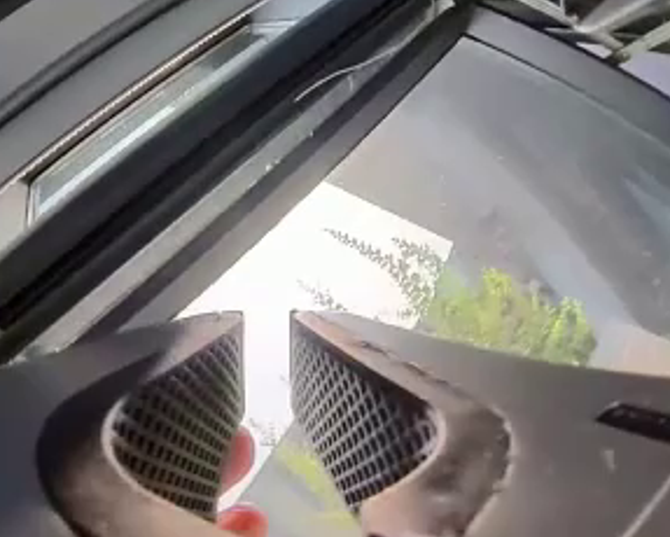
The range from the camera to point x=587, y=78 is 35.6 centimeters.
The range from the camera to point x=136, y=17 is 58.5 centimeters.
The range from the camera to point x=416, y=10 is 32.7 centimeters.
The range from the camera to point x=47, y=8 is 46.8 centimeters.
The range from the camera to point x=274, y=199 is 30.3 centimeters.
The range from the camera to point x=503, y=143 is 36.7 centimeters.
